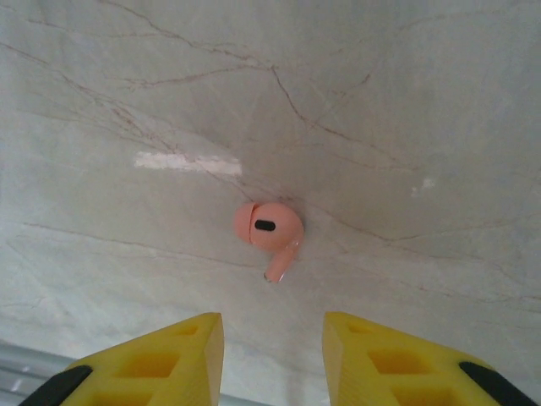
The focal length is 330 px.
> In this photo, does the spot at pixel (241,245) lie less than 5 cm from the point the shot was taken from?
no
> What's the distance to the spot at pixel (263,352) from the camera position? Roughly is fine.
From the look of it, the spot at pixel (263,352) is 15 cm from the camera.
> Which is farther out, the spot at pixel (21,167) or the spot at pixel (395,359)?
Of the spot at pixel (21,167) and the spot at pixel (395,359), the more remote from the camera is the spot at pixel (21,167).
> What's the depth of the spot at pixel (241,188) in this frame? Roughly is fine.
The spot at pixel (241,188) sits 10 cm from the camera.
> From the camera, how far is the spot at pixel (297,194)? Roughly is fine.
From where the picture was taken, the spot at pixel (297,194) is about 10 cm away.
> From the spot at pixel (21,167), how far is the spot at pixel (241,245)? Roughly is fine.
Measured point to point, the spot at pixel (21,167) and the spot at pixel (241,245) are 8 cm apart.
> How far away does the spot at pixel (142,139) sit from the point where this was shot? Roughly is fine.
The depth of the spot at pixel (142,139) is 10 cm.
